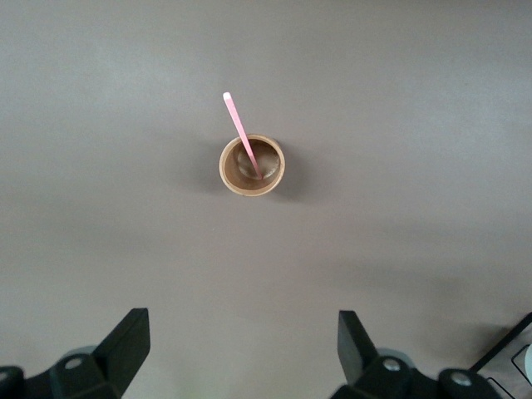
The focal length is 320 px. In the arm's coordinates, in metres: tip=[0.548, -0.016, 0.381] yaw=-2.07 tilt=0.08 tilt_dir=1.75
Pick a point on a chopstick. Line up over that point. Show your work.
Chopstick: pixel (242, 134)
Spot straight below the gripper: (274, 197)
Gap right in the picture ≈ -0.032 m
Gap up in the picture ≈ 0.101 m
Picture right, in the arm's axes = (cos(yaw), sin(yaw)) = (cos(-2.07), sin(-2.07)) = (-0.479, -0.878)
Picture up, in the arm's axes = (-sin(yaw), cos(yaw)) = (0.878, -0.479)
Move = gap right × picture right + gap up × picture up = -0.032 × (-0.479, -0.878) + 0.101 × (0.878, -0.479) = (0.104, -0.020) m
Goal = tip + move = (0.548, -0.016) + (0.104, -0.020) = (0.652, -0.036) m
Distance to move = √(0.104² + (-0.020)²) = 0.106 m
Already lined up (within 0.02 m)? 0.106 ≥ 0.02, so no
